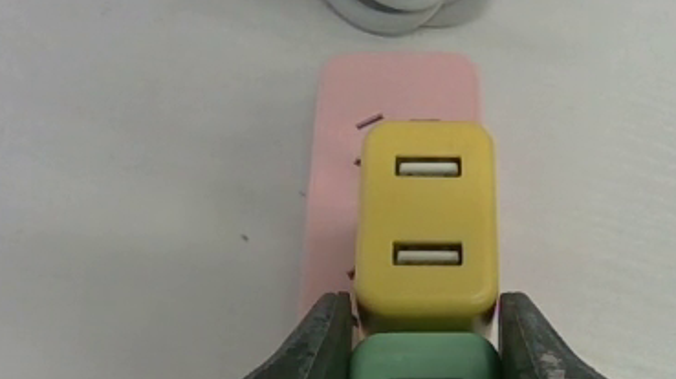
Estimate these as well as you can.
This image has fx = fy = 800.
the yellow plug at 429,167 width across: 2.4 centimeters.
estimated depth of the yellow plug at 429,167: 15.0 centimeters.
